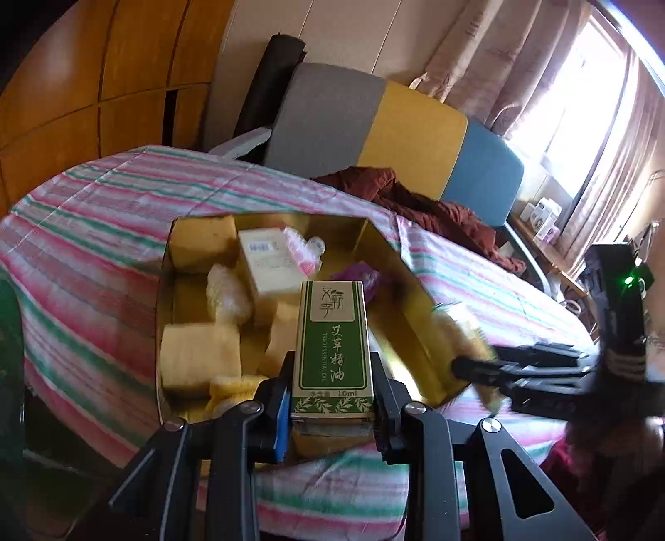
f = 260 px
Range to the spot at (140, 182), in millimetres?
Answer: Close to 379 mm.
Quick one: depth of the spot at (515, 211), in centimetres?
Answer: Its depth is about 122.2 cm.
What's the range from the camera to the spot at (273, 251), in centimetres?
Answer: Maybe 25.9 cm.
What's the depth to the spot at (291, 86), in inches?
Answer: I'd estimate 30.7 in.
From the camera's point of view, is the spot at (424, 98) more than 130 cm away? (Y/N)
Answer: N
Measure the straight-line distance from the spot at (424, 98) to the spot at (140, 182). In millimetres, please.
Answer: The distance is about 1031 mm.
